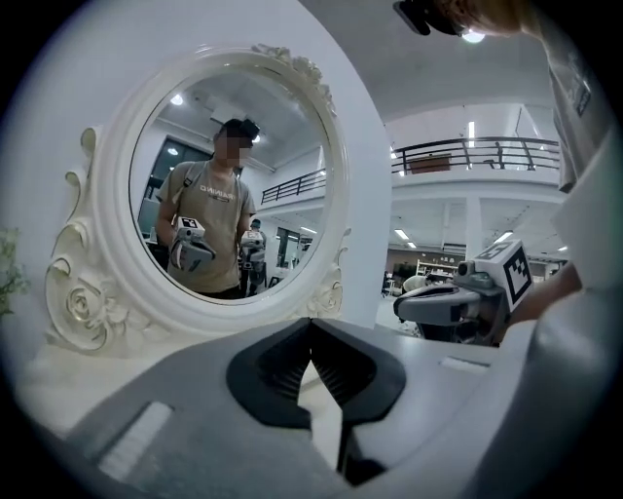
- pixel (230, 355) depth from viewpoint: 4.9 centimeters
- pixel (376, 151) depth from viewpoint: 70.7 centimeters
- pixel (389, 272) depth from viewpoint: 534.6 centimeters
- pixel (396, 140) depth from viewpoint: 307.0 centimeters
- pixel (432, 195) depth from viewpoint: 221.4 centimeters
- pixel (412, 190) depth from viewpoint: 250.9 centimeters
